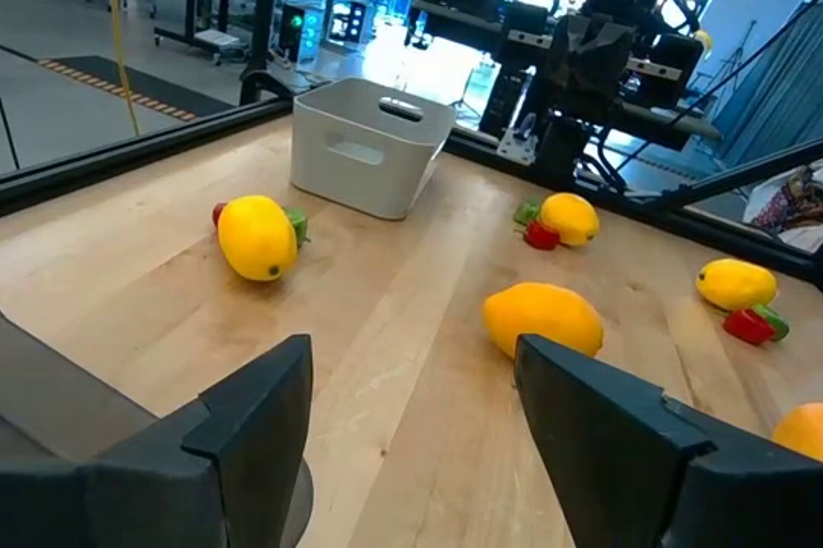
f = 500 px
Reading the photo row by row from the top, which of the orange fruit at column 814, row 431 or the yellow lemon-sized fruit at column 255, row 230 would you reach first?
The yellow lemon-sized fruit.

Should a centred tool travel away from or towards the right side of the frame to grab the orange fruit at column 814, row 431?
Towards.

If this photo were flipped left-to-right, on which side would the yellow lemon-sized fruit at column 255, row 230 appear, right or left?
Right.

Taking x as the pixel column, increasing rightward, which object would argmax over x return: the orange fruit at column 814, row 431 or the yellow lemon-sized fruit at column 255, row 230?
The orange fruit.

